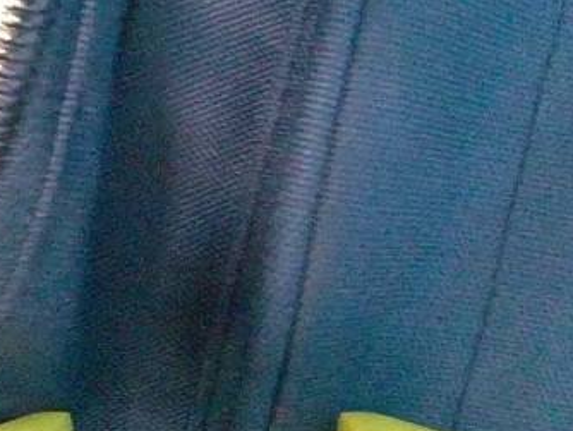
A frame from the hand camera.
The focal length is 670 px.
Based on this photo, what's the distance between the spot at (512, 177) and the spot at (570, 316)? (in metres) Number only.
0.024

Let me know the depth of the spot at (448, 347). (in metres) Number only.
0.101

How far back from the lens is the spot at (512, 177)? (in metres) Number only.
0.101

Give the depth of the spot at (167, 138) relative to the camera. (in metres) Number only.
0.089

What is the distance between the camera and the spot at (570, 316)? (in metres) Number only.
0.107

